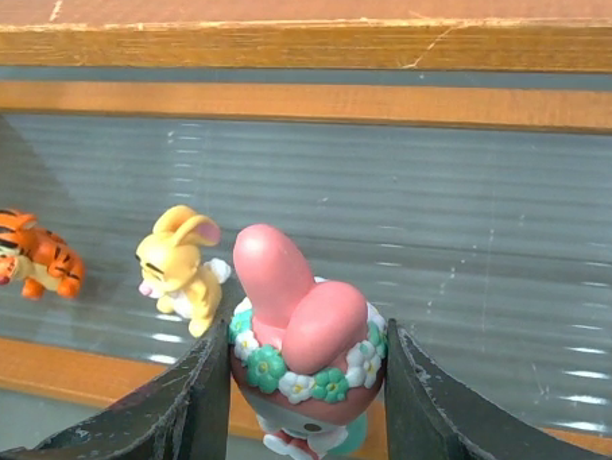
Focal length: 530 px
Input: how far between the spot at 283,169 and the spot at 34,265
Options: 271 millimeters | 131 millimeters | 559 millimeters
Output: 131 millimeters
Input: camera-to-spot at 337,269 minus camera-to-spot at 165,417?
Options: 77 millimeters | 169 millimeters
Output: 169 millimeters
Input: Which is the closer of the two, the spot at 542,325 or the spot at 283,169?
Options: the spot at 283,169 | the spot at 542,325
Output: the spot at 542,325
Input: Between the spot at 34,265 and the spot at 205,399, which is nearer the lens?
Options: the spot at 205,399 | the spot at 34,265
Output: the spot at 205,399
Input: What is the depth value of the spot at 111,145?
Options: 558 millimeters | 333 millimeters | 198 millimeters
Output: 333 millimeters
